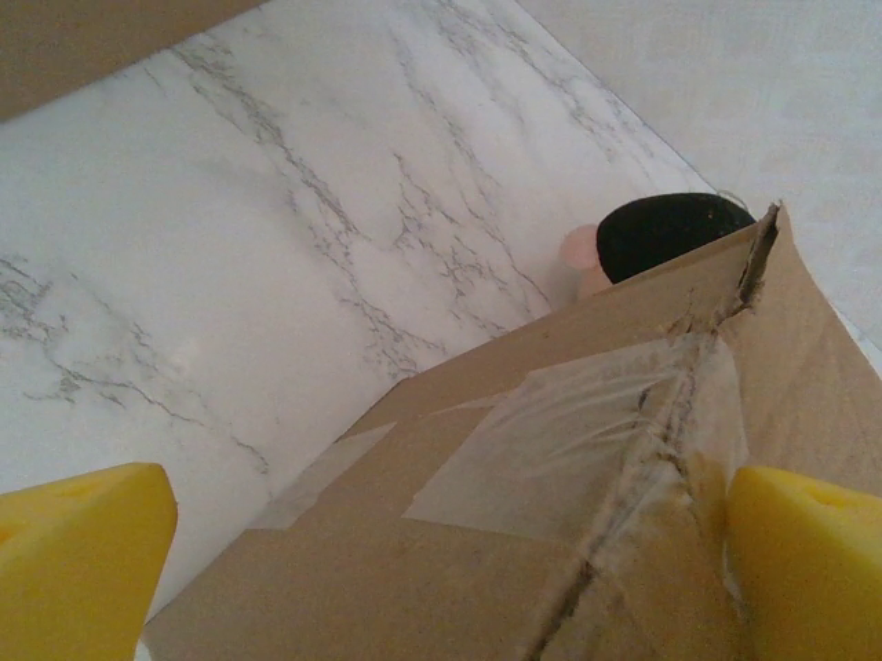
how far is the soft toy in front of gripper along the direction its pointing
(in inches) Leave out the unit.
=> 7.2
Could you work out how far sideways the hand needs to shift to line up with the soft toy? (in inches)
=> 3.9 to the right
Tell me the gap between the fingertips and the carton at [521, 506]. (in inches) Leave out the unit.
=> 0.6
